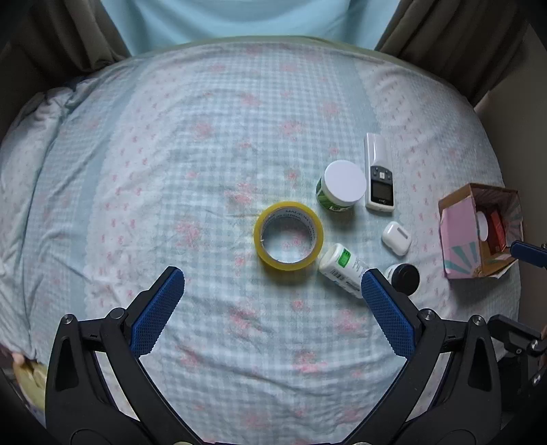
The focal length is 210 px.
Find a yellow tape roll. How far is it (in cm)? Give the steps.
Pixel: (287, 209)
Opposite edges: (253, 236), (323, 236)
Apparent size = 323 - 253 = 70 px
Physical size ≈ 9.4 cm
Depth = focal length · physical size / apparent size = 210 · 9.4 / 70 = 28.2 cm
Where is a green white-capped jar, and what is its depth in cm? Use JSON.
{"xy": [342, 182], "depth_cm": 29.4}
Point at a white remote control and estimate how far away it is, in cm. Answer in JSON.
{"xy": [380, 196], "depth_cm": 33.1}
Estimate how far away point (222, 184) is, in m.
0.34
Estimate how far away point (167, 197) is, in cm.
32.5
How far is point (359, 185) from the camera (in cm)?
29.4
